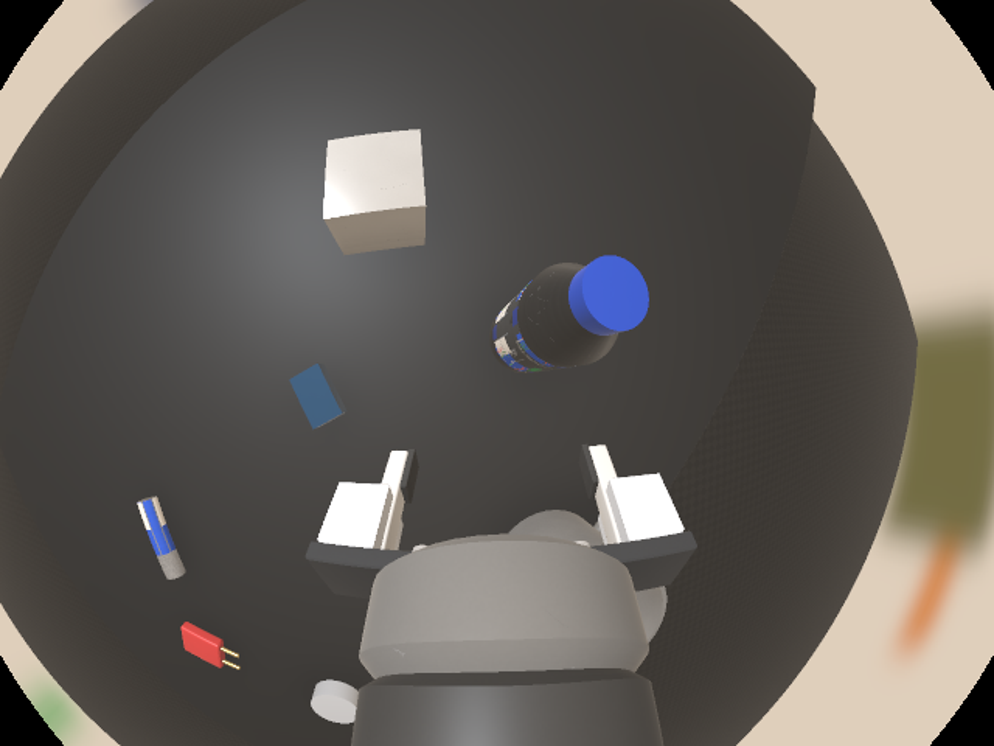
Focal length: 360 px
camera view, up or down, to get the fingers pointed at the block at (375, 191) It's up.
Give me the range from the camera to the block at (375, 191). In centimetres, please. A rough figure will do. Depth: 18 cm.
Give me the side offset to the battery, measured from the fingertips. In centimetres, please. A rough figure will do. Probably 28 cm left.
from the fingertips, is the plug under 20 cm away No.
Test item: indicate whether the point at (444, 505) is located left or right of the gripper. Left, no doubt.
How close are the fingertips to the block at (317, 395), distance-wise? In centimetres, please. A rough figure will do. Distance is 15 cm.
